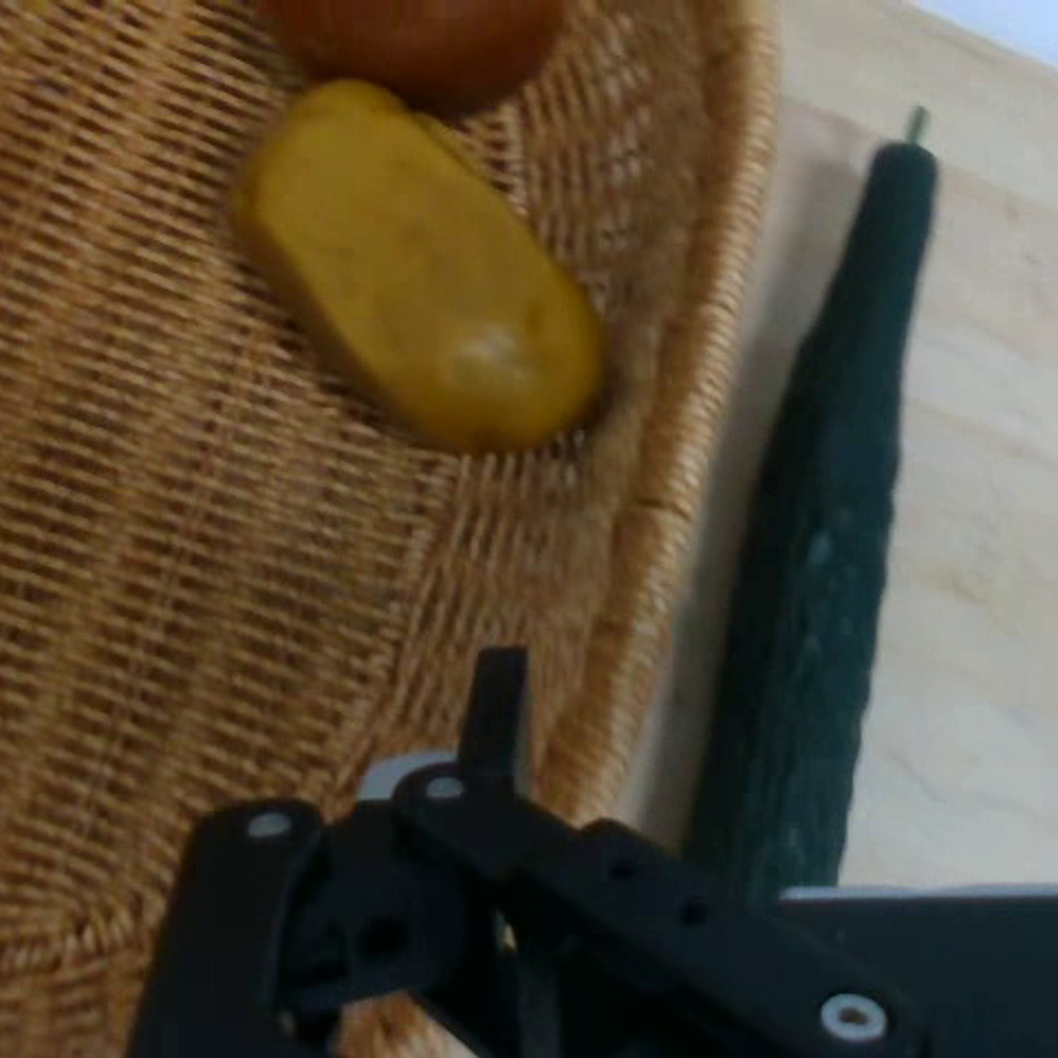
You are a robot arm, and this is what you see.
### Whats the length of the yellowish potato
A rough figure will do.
It's about 9 centimeters long.

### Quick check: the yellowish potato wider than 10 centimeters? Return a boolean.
False

